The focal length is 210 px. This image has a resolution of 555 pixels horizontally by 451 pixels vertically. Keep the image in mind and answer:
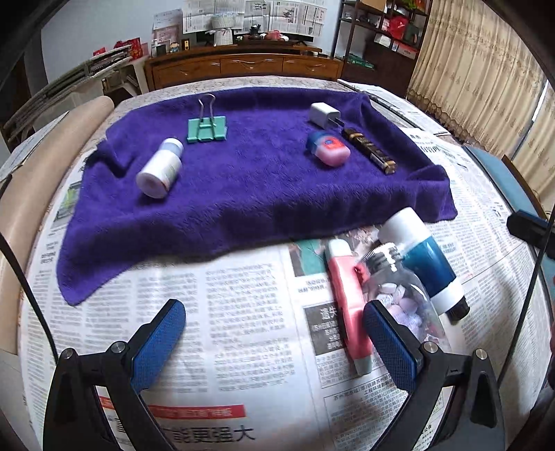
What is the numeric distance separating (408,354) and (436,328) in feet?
0.16

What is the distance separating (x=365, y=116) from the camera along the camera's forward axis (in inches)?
9.57

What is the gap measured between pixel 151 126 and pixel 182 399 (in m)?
0.28

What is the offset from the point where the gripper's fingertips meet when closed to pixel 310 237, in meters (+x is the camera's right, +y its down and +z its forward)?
(0.026, -0.038, 0.016)

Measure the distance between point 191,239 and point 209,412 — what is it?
0.10m

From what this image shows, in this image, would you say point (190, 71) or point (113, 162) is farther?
point (190, 71)

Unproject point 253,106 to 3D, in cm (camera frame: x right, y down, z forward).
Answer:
(-2.7, -17.9, 24.2)

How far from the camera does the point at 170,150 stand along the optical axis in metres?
0.16

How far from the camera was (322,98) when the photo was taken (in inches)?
9.81

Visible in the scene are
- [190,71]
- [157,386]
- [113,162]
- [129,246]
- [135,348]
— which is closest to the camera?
[135,348]

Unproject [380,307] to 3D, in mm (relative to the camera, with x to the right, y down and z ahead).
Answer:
(53, 33, 94)

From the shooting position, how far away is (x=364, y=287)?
0.387 feet

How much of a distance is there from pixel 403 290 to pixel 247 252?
102 mm

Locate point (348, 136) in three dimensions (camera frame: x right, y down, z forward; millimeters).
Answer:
(87, -124, 218)

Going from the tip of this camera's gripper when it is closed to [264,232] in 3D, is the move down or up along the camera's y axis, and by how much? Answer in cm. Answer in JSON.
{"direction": "up", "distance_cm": 4.0}

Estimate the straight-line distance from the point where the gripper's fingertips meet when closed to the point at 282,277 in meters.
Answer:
0.01

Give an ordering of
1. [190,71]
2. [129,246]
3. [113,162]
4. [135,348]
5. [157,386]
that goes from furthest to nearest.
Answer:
[190,71], [113,162], [129,246], [157,386], [135,348]

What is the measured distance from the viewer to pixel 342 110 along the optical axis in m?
0.26

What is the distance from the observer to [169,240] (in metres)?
0.12

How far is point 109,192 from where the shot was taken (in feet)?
0.46

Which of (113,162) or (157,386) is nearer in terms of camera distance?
(157,386)

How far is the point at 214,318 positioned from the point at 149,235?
0.06 meters

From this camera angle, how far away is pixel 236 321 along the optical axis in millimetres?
115

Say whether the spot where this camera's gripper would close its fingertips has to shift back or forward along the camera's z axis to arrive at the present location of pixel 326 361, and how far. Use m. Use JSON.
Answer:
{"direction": "back", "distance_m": 0.025}

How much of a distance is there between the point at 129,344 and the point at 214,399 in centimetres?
5.7

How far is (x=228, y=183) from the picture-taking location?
168 mm
